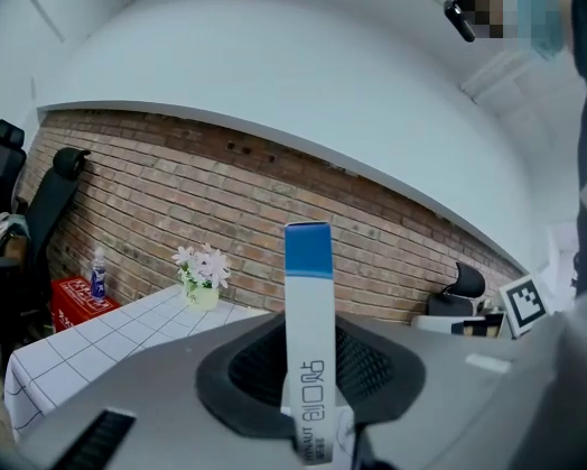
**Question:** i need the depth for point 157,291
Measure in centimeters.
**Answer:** 61.2 cm.

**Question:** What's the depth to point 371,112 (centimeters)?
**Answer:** 62.4 cm.

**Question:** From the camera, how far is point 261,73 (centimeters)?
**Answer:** 57.4 cm.

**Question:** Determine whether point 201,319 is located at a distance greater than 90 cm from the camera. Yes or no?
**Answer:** No.

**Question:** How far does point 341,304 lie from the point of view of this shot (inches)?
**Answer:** 27.6 in.

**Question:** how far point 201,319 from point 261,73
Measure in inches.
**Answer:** 39.1 in.

